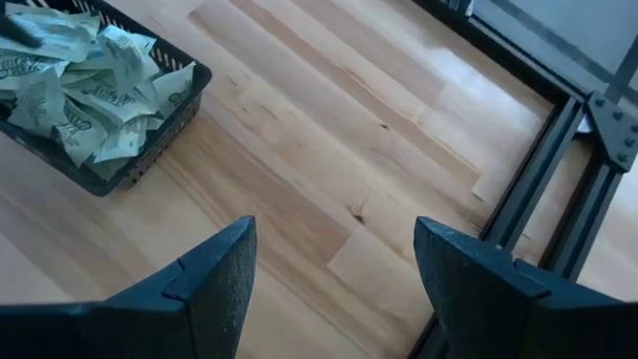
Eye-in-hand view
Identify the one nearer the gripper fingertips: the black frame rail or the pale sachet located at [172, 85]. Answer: the pale sachet
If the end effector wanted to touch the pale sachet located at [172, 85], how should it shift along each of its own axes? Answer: left 10.6 cm; up 2.8 cm; forward 14.7 cm
